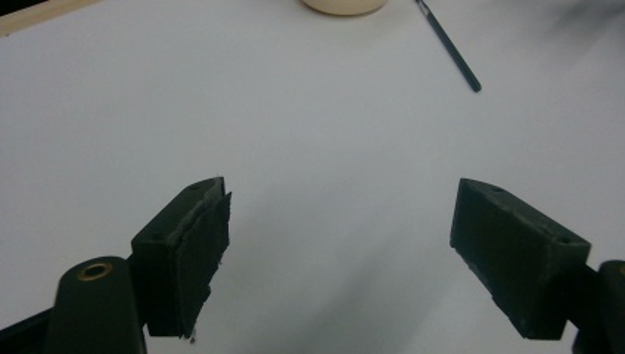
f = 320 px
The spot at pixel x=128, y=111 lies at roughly 0.245 m from the camera.
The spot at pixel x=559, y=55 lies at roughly 0.292 m from the camera.
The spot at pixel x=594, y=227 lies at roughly 0.194 m from the camera.
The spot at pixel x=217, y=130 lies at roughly 0.234 m from the camera.
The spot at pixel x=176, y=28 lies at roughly 0.308 m from the camera.
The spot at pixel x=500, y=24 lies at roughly 0.320 m from the camera.
